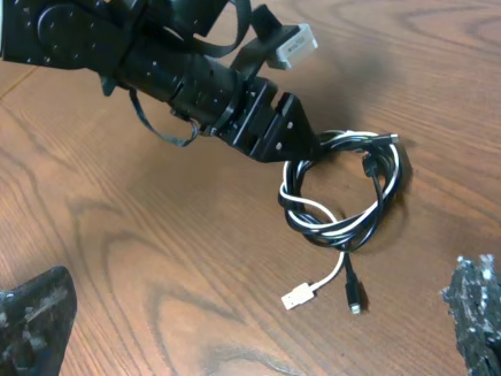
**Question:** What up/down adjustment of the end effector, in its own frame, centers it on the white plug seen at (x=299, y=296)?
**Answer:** Shift 6.6 inches down.

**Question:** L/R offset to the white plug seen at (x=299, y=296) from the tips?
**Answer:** Just about 1.5 inches right.

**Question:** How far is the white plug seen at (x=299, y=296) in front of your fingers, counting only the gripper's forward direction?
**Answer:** 7.0 inches ahead.

